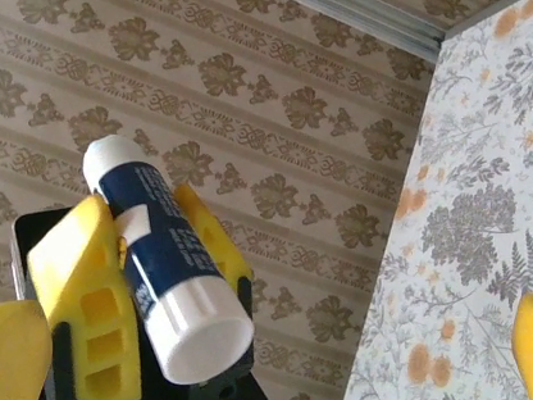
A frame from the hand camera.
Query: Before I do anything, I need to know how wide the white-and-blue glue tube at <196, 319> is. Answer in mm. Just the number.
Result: 22
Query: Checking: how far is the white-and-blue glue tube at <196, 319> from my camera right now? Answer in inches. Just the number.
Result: 5
